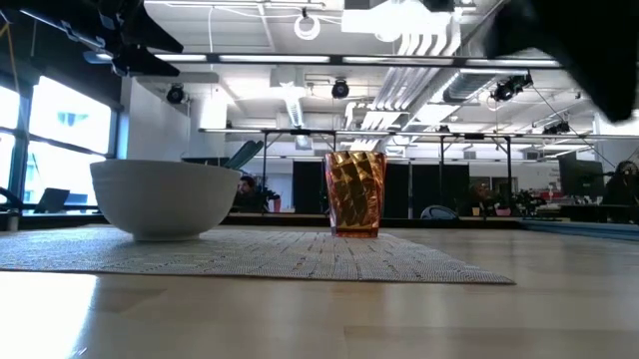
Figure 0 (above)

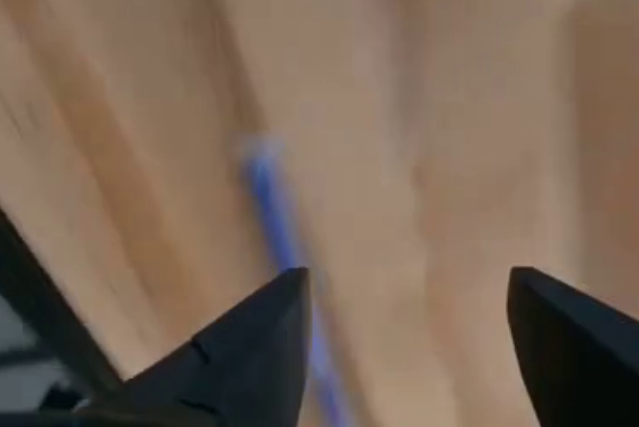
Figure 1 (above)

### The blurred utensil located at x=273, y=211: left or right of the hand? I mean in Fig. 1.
left

